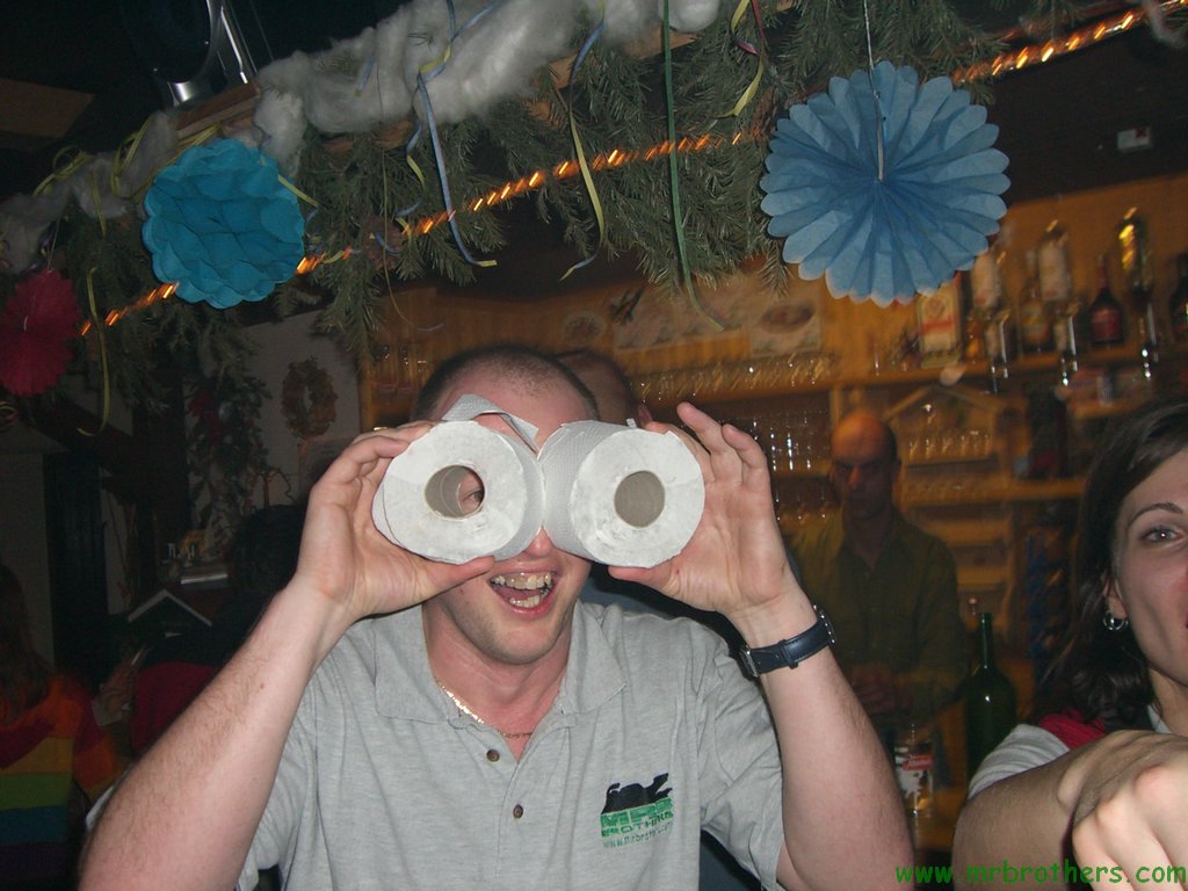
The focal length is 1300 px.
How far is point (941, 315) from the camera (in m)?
3.558
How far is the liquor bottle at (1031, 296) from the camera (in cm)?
355.0
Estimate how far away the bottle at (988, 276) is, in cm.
350.0
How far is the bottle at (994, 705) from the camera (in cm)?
250.0
